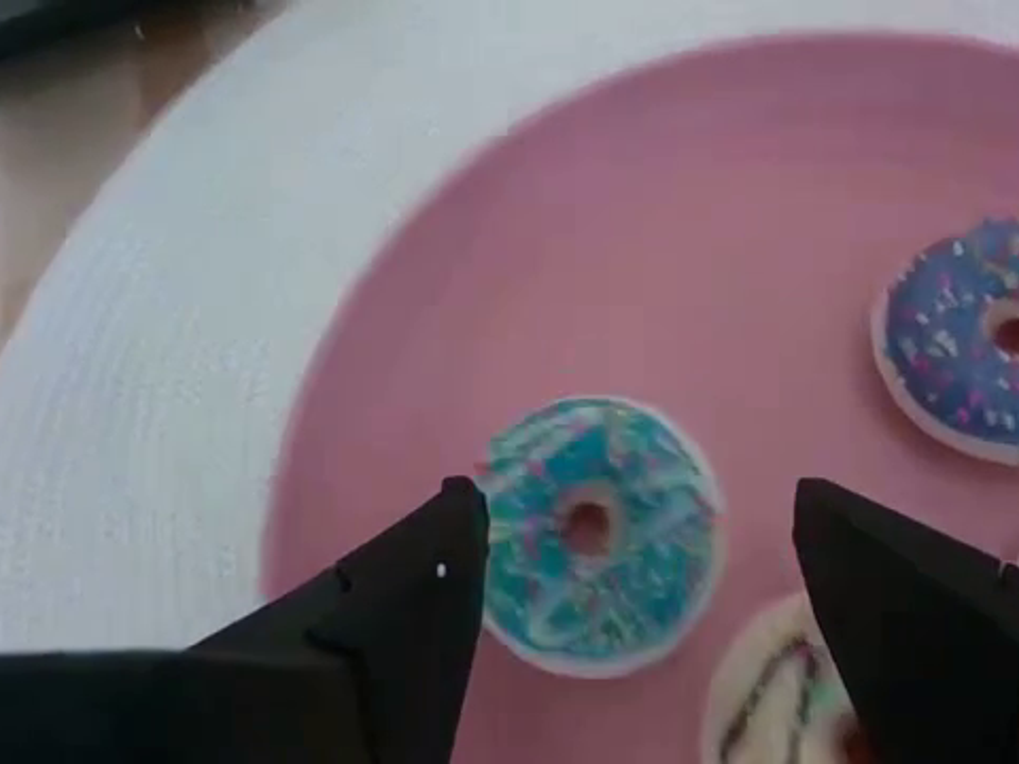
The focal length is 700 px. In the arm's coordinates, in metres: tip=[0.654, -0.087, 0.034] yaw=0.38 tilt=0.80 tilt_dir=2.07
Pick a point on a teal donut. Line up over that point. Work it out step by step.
Teal donut: at (591, 527)
Spot straight below the gripper: (645, 516)
Offset right in the picture ≈ -0.009 m
Offset up in the picture ≈ -0.001 m
Picture right, in the arm's axes = (cos(yaw), sin(yaw)) = (cos(0.38), sin(0.38)) = (0.929, 0.371)
Picture up, in the arm's axes = (-sin(yaw), cos(yaw)) = (-0.371, 0.929)
Move = offset right * picture right + offset up * picture up = -0.009 * (0.929, 0.371) + (-0.001) * (-0.371, 0.929) = (-0.008, -0.004) m
Target = tip + move = (0.654, -0.087) + (-0.008, -0.004) = (0.646, -0.091) m
Distance to move = sqrt((-0.008)^2 + (-0.004)^2) = 0.009 m
Already lined up (within 0.02 m)? 0.009 < 0.02, so yes
